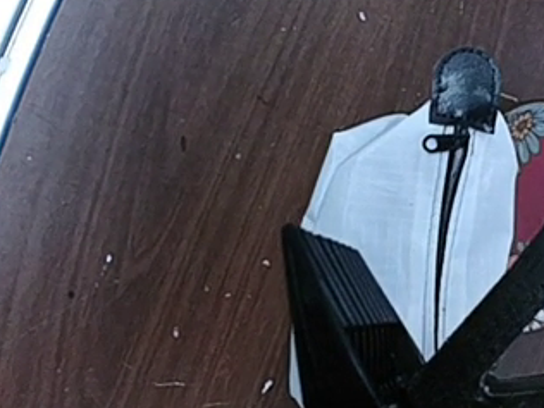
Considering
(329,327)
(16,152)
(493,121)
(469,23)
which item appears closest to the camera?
(329,327)

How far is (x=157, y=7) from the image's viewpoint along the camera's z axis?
0.950 feet

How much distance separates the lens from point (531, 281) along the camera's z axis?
96 mm

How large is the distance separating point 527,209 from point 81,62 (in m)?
0.288

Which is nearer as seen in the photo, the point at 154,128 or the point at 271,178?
the point at 154,128

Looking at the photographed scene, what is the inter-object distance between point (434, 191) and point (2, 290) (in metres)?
0.226

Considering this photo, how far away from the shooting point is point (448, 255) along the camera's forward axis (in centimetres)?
26.1

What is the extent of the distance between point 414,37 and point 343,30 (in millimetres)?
46

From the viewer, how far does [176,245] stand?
0.312 m

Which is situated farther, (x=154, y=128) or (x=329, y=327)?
(x=154, y=128)

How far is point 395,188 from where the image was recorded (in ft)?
0.834

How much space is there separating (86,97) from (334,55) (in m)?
0.138

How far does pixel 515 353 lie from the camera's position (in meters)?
0.387

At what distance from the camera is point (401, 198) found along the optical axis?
0.255 m

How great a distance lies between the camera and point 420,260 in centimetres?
25.8

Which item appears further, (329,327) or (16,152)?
(16,152)

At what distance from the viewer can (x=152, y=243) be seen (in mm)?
309

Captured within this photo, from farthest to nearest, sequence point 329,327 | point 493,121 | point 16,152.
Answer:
point 16,152 → point 493,121 → point 329,327

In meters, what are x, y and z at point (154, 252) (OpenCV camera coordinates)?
(-0.063, 0.026, 0.309)

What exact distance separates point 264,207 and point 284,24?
10.0 centimetres

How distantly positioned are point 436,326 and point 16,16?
0.256m

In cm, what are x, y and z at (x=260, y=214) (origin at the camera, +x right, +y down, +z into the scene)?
(-0.6, 0.6, 32.1)

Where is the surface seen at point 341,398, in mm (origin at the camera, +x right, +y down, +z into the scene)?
(14, 43, 123)
